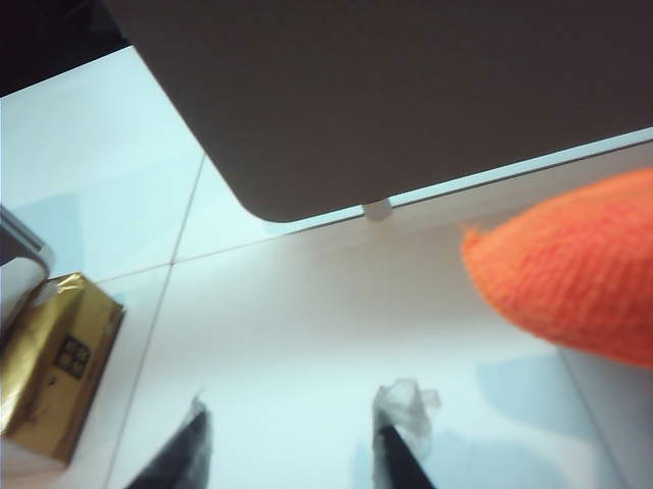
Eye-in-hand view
Measured left/right from the fingertips, the gold box at (x=56, y=362) sits 7.5 in left.
Depth-wise, along the approach, the gold box at (x=56, y=362) lies in front of the fingers by 7.2 in.
